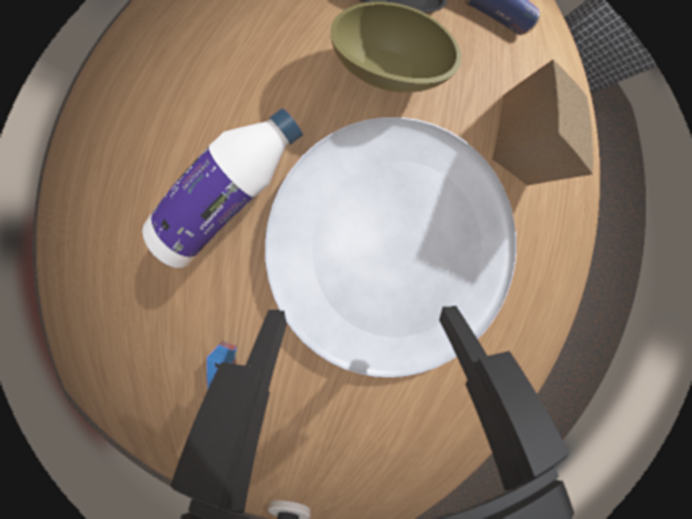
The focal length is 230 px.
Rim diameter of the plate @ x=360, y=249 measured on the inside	9.5in
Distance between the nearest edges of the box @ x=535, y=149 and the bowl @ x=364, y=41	3.2in
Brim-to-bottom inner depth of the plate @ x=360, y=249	0.6in
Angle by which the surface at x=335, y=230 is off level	0°
